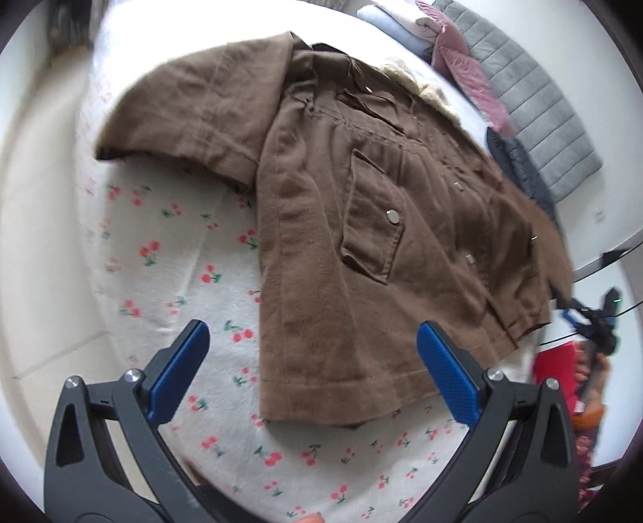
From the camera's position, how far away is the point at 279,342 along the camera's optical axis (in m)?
0.139

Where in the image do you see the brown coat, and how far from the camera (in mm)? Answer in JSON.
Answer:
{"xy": [382, 225], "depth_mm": 242}

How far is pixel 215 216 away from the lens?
0.574ft

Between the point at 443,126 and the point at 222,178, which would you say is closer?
the point at 222,178

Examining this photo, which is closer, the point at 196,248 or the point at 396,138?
the point at 196,248

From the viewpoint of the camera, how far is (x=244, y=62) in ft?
0.750

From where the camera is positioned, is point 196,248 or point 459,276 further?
point 459,276

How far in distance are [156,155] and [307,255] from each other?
0.525 feet

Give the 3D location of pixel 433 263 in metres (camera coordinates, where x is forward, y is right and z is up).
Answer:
(0.250, 0.133, -0.006)

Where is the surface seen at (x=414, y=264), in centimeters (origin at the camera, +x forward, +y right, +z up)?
(24.0, 10.5, -0.7)

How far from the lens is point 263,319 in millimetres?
144

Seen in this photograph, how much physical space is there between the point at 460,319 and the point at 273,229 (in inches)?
8.93

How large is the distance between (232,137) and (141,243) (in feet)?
0.388

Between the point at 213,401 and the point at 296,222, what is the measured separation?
13.5 centimetres

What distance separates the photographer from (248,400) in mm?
130

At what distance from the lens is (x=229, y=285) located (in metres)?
0.158

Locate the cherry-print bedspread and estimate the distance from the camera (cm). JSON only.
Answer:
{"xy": [168, 257], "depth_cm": 15.1}

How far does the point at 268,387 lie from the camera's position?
0.416 feet

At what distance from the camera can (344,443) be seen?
145 mm
